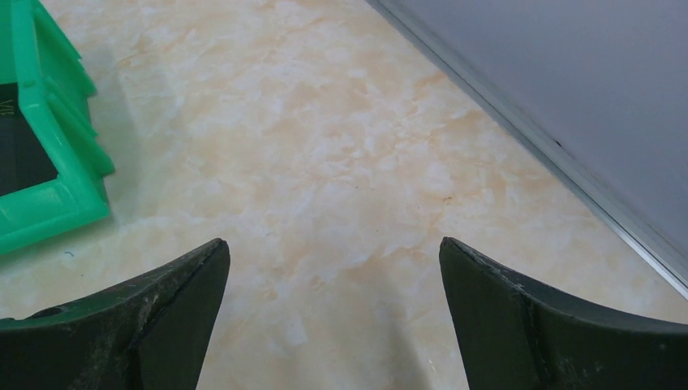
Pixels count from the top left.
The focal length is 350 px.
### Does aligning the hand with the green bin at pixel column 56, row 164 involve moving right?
No

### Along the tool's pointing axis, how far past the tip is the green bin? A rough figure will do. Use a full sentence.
The approach depth from the fingertips to the green bin is about 0.05 meters.

